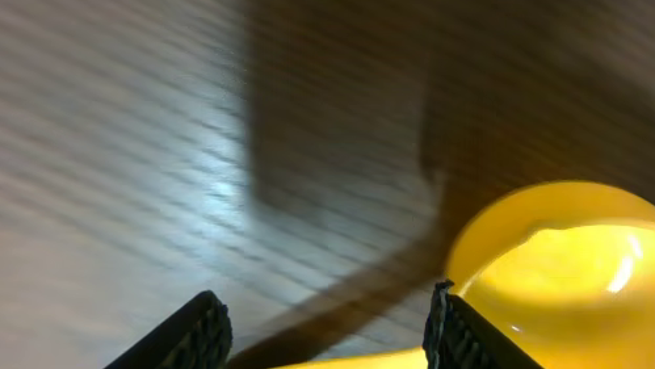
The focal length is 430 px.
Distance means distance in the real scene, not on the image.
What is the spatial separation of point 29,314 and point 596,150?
179 millimetres

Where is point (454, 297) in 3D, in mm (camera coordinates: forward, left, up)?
(92, -27, -24)

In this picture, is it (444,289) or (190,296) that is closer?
(444,289)

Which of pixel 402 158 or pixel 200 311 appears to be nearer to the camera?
pixel 200 311

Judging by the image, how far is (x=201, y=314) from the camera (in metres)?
0.085

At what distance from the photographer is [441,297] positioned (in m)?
0.094

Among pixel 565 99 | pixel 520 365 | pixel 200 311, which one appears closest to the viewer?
pixel 520 365

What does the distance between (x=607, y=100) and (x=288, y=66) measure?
0.279ft

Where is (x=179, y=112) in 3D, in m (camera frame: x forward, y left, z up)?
(0.112, 0.039, 0.019)

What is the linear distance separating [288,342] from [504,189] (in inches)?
3.30

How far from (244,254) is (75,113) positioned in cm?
6.0

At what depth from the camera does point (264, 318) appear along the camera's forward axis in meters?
0.139

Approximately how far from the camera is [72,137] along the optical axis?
0.115 meters

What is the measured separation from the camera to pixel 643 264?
0.113 m

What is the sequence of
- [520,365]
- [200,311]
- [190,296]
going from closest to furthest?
[520,365] → [200,311] → [190,296]

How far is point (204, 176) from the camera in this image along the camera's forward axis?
0.392 feet

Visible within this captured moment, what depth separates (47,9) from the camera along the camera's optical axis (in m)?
0.102

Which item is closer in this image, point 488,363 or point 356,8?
point 488,363

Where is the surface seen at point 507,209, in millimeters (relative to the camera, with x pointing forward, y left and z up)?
(117, -49, -7)

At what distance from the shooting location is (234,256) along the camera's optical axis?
5.09 inches

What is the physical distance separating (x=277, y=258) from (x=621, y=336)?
9.8cm

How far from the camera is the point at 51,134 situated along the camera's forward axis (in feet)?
0.376

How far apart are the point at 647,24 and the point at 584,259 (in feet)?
0.207
